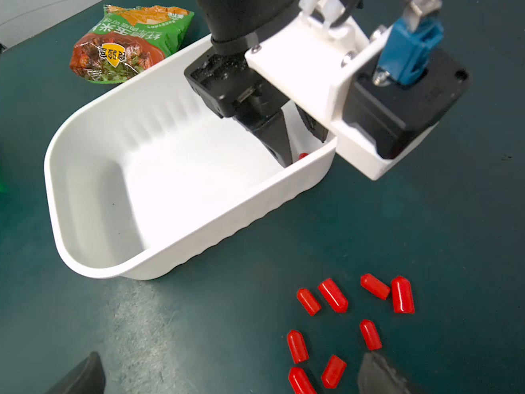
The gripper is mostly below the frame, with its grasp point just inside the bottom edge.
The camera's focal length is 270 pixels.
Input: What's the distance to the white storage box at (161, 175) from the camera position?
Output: 294 millimetres
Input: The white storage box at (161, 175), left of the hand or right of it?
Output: left
